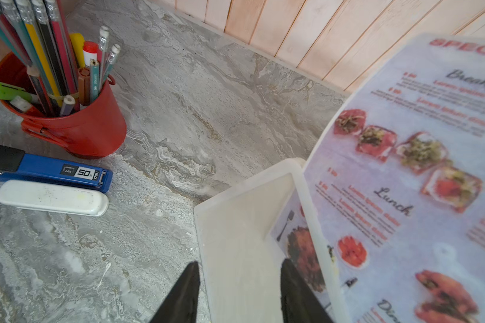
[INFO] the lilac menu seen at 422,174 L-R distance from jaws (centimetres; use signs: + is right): +10.1
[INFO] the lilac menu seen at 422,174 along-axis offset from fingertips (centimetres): 3.2
